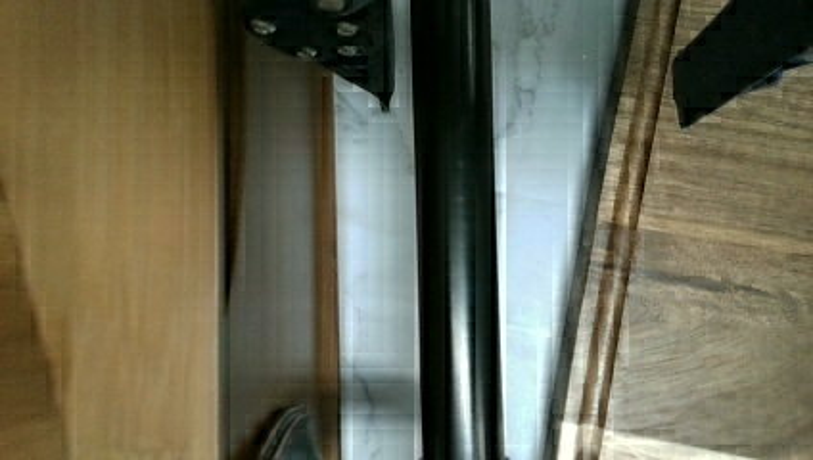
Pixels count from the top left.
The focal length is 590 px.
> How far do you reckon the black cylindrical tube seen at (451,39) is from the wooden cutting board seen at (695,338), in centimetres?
14.1 cm
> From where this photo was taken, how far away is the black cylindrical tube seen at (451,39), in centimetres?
15.3 cm
